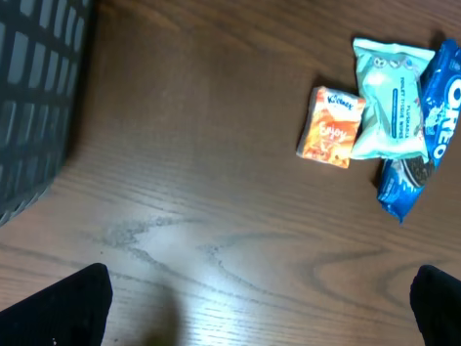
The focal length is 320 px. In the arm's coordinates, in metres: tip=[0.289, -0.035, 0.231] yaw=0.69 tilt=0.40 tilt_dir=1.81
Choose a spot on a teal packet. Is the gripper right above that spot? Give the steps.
Teal packet: at (392, 64)
Where the gripper would land: (216, 180)
Error right in the picture ≈ 0.168 m
Error up in the picture ≈ 0.118 m
Picture right, in the arm's axes = (cos(yaw), sin(yaw)) = (cos(0.69), sin(0.69)) = (0.771, 0.637)
Picture up, in the arm's axes = (-sin(yaw), cos(yaw)) = (-0.637, 0.771)
Move = error right × picture right + error up × picture up = 0.168 × (0.771, 0.637) + 0.118 × (-0.637, 0.771) = (0.054, 0.198) m
Target = tip + move = (0.289, -0.035) + (0.054, 0.198) = (0.343, 0.163) m
Length of the move = √(0.054² + 0.198²) = 0.205 m
Lined up (within 0.02 m)? 0.205 ≥ 0.02, so no
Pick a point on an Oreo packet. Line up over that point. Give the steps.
Oreo packet: at (446, 78)
Where the gripper would land: (216, 180)
Error right in the picture ≈ 0.233 m
Error up in the picture ≈ 0.108 m
Picture right, in the arm's axes = (cos(yaw), sin(yaw)) = (cos(0.69), sin(0.69)) = (0.771, 0.637)
Picture up, in the arm's axes = (-sin(yaw), cos(yaw)) = (-0.637, 0.771)
Move = error right × picture right + error up × picture up = 0.233 × (0.771, 0.637) + 0.108 × (-0.637, 0.771) = (0.111, 0.232) m
Target = tip + move = (0.289, -0.035) + (0.111, 0.232) = (0.400, 0.197) m
Length of the move = √(0.111² + 0.232²) = 0.257 m
Already lined up (within 0.02 m)? 0.257 ≥ 0.02, so no
